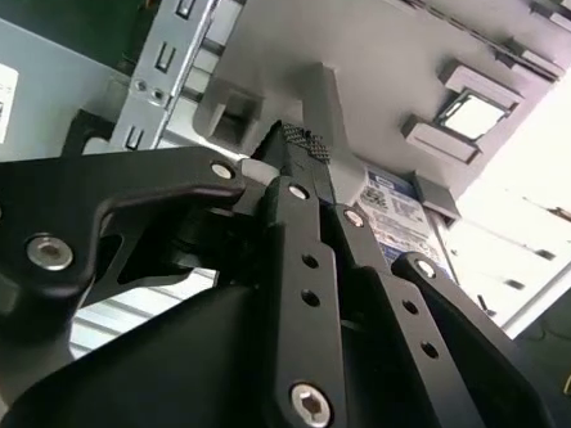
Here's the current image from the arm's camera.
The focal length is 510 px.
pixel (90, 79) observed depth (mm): 200
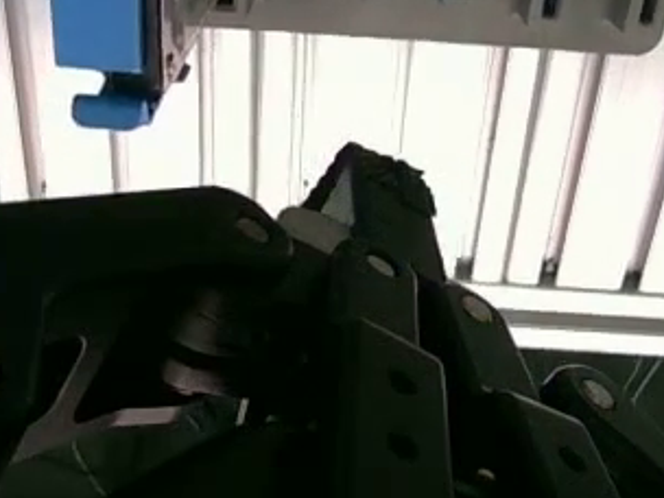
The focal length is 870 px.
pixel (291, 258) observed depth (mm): 120
